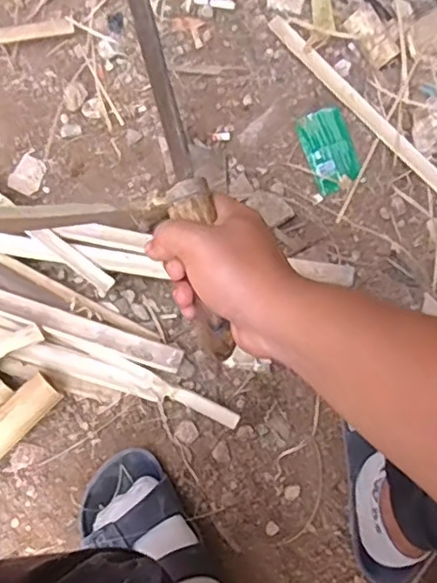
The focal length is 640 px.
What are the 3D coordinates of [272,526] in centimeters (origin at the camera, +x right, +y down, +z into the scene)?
(5.8, 25.2, 67.5)

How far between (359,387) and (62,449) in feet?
1.437

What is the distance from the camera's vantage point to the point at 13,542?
2.227 feet

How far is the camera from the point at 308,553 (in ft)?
2.243

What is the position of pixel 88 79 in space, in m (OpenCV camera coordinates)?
(-0.162, -0.261, 0.815)

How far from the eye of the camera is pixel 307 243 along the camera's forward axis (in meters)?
0.761

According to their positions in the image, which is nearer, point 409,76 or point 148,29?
point 148,29

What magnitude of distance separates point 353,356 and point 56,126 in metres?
0.578

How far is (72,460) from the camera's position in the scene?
692 mm

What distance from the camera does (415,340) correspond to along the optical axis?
0.331m

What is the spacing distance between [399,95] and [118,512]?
1.901 feet

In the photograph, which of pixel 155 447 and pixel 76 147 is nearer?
pixel 155 447

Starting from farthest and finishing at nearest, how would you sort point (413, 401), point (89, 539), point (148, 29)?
point (89, 539) > point (148, 29) > point (413, 401)

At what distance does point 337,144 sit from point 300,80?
9.2 cm

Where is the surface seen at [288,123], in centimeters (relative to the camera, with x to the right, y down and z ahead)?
(8.4, -20.1, 79.1)

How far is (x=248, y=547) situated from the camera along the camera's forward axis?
2.233 feet

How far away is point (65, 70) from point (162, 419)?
45.1 centimetres

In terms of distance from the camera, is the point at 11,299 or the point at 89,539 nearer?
the point at 89,539

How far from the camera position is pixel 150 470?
0.674 m

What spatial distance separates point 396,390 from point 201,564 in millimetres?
372

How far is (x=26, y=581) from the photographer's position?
285 millimetres

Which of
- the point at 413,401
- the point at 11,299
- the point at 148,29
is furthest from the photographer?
the point at 11,299

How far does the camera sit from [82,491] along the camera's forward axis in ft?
2.196
